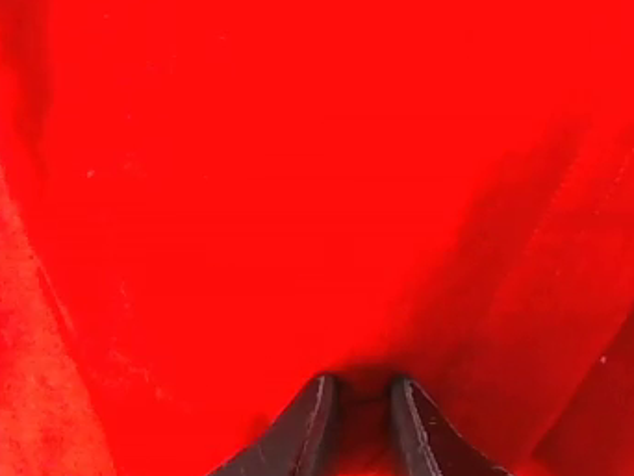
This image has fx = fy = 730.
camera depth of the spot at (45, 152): 0.15 metres.
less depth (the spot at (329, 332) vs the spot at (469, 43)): The spot at (469, 43).
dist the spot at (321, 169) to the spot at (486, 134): 0.03 metres.
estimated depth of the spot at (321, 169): 0.13 metres.
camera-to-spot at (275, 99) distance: 0.13 metres.
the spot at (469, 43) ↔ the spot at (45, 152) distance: 0.09 metres.
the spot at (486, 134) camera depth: 0.12 metres.
